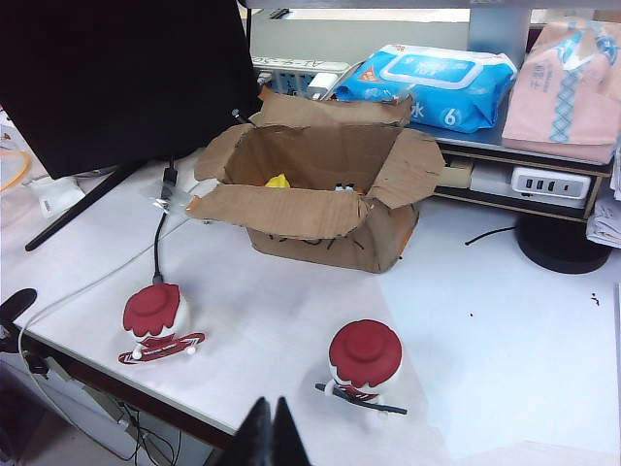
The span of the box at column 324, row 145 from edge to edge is 20.2 centimetres.
